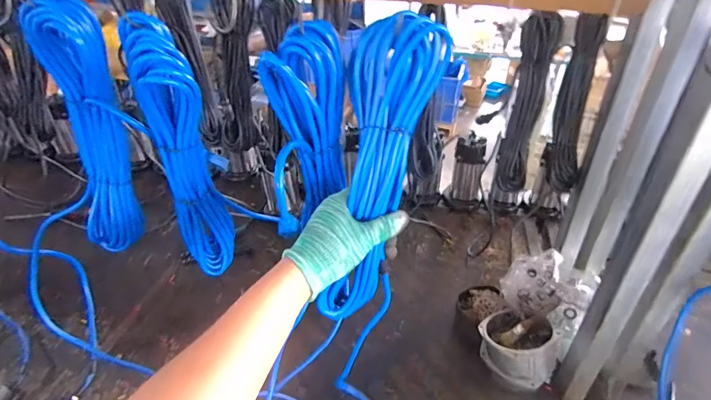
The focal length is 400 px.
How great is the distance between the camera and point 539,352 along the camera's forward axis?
702mm

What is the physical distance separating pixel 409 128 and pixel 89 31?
0.39 metres

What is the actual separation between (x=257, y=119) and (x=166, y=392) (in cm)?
64.1

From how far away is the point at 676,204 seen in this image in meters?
0.47

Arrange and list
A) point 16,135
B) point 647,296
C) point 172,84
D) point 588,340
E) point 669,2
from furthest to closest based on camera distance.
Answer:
point 16,135, point 588,340, point 647,296, point 669,2, point 172,84

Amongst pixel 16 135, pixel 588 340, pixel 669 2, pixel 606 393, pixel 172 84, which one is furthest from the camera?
pixel 16 135

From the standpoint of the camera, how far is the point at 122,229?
644 mm

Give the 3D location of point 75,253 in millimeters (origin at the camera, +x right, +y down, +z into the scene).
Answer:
(-719, 135, 1116)

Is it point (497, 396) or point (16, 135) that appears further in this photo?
point (16, 135)

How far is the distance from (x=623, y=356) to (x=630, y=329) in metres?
0.07

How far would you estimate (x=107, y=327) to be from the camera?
0.94 meters

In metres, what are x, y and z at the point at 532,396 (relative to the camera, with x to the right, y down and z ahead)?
(0.349, 0.383, 0.775)

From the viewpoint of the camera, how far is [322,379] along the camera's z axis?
2.626 feet

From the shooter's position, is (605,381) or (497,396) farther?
(497,396)

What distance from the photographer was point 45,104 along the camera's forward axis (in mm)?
983

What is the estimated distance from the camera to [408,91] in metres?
0.41

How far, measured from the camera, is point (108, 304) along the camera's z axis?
1.00 metres

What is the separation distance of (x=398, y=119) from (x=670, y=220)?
37.8 centimetres

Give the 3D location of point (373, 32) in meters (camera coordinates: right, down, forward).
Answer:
(0.019, -0.169, 0.400)

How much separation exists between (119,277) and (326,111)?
885 mm

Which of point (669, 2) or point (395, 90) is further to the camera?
point (669, 2)

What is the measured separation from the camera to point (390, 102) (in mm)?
420

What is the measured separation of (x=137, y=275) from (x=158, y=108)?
0.73 m
